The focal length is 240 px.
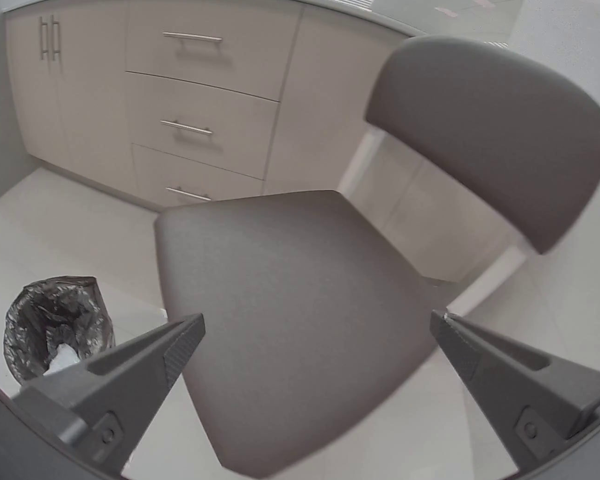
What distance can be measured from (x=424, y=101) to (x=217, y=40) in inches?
16.93

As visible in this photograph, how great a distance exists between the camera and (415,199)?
24.02 inches

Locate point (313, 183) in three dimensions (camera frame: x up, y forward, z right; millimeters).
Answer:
(150, 630, 37)

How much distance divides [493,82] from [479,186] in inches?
5.66

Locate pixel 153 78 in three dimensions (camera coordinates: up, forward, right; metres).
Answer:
(0.392, 0.468, -0.386)

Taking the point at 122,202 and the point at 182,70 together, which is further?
the point at 122,202

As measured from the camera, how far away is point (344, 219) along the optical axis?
441 millimetres

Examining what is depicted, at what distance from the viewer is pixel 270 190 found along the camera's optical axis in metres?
0.670

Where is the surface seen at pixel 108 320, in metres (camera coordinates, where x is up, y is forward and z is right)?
(-0.170, 0.393, -0.371)

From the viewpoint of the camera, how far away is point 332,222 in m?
0.422

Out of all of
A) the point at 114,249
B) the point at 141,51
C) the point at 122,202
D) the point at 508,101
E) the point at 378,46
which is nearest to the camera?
the point at 508,101

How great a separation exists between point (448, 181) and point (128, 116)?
3.042 feet

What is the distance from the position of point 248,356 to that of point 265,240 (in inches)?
6.55

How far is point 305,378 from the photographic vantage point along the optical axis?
233 millimetres

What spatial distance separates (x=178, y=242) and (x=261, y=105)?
37.3 cm

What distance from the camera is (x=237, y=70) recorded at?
0.439 m

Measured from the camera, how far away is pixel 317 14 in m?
0.336

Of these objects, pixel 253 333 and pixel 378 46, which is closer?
pixel 253 333

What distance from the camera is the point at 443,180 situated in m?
0.556

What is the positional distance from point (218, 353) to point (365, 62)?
544mm

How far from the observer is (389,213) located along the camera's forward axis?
656mm

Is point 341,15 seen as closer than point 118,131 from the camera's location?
Yes

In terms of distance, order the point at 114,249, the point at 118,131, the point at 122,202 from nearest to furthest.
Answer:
the point at 118,131 < the point at 114,249 < the point at 122,202
